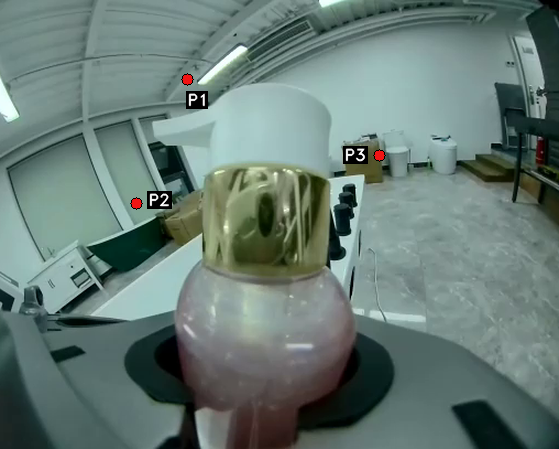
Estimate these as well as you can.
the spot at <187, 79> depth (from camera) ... 2.23 metres
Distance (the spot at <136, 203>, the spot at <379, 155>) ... 4.03 metres
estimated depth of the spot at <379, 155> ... 2.06 metres
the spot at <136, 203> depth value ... 2.39 metres
